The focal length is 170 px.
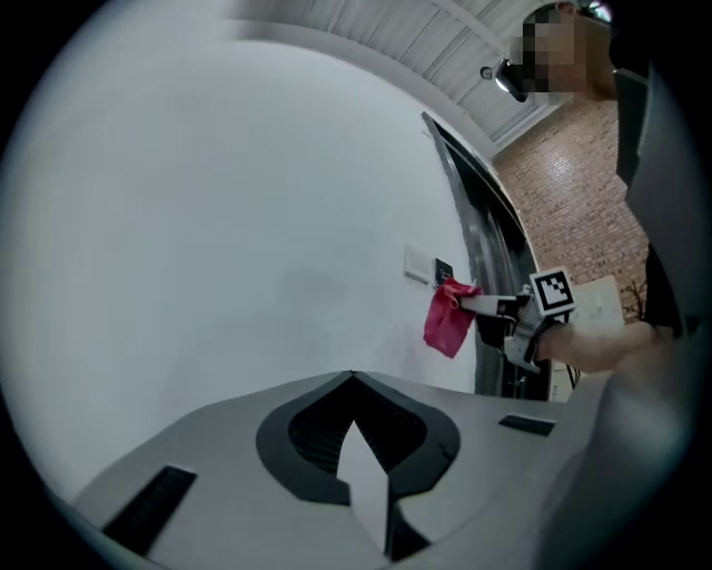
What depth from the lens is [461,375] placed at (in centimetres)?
37.3

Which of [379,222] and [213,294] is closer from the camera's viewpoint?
[213,294]

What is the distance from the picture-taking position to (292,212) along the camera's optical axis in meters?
0.295

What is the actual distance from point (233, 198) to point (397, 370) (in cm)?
44.5

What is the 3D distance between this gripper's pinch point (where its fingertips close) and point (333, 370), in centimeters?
16.7

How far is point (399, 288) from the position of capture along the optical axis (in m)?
0.354

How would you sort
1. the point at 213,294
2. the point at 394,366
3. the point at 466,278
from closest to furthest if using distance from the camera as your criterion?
the point at 213,294, the point at 394,366, the point at 466,278

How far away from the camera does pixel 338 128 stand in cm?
46.2

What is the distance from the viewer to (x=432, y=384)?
0.321 m

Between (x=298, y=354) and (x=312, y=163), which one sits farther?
(x=312, y=163)

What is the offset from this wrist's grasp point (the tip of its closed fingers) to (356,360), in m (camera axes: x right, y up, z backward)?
(-0.006, -0.083, -0.156)

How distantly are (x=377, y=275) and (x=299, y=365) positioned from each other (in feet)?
0.712

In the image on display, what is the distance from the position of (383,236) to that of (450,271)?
0.235 m

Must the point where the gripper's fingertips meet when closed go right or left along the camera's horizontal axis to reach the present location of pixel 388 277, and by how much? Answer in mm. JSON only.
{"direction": "right", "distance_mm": 62}

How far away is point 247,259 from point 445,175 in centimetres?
98.5

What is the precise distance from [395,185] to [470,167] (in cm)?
127.1

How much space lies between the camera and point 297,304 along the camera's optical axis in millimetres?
253

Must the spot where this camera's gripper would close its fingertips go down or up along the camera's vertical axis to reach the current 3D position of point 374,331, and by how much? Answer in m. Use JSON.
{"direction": "down", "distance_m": 0.042}

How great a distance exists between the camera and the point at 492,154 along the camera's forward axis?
2.384 meters

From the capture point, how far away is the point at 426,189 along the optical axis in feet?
1.867

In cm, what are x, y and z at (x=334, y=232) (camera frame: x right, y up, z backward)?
(-4.2, 9.3, -32.3)

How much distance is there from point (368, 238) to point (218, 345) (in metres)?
0.329

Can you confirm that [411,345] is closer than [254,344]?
No

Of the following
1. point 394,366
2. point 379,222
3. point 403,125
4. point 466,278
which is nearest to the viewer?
point 394,366

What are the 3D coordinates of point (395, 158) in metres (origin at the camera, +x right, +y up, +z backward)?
(0.151, 0.456, -0.549)

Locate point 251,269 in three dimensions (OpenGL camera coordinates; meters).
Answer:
(-0.159, 0.014, -0.235)

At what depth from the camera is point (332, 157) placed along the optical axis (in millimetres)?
395
